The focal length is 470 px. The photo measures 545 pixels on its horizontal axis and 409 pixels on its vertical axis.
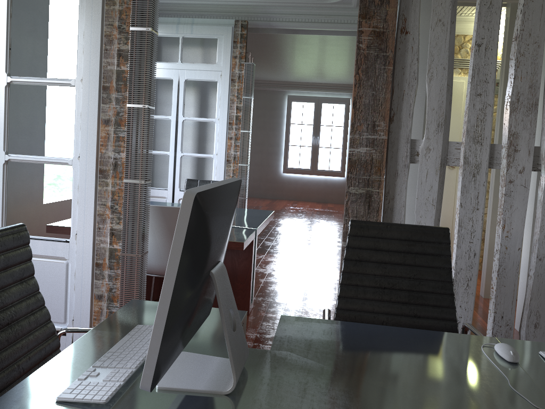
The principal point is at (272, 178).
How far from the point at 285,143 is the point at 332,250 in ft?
19.8

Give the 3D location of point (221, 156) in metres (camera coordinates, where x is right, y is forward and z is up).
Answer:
(-0.61, 5.64, 0.26)

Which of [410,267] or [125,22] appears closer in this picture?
[410,267]

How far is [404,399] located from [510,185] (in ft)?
4.82

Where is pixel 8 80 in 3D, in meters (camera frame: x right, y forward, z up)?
(-1.46, 2.60, 0.54)

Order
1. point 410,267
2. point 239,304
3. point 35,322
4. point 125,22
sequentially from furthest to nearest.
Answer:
point 239,304
point 125,22
point 410,267
point 35,322

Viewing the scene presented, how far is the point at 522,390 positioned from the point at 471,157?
1266mm

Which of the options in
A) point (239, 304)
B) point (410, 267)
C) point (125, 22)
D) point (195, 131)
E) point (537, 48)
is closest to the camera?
point (410, 267)

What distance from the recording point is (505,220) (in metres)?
2.25

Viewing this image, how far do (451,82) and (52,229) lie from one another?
2.25 m

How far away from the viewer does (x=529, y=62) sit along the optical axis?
2195 millimetres

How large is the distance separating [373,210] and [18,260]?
1521 millimetres

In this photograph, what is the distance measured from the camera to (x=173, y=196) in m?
5.75

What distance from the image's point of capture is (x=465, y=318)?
7.53 ft

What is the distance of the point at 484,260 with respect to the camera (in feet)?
15.0

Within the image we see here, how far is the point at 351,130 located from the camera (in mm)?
2271

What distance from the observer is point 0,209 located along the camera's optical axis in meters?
2.65

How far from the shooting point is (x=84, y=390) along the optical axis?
1.05 meters

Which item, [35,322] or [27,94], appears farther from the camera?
[27,94]

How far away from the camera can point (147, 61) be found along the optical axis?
2462 millimetres

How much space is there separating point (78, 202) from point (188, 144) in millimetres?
3526

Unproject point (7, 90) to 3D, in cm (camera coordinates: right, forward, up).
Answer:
(-147, 262, 48)

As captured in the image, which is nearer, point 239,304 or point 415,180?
point 415,180
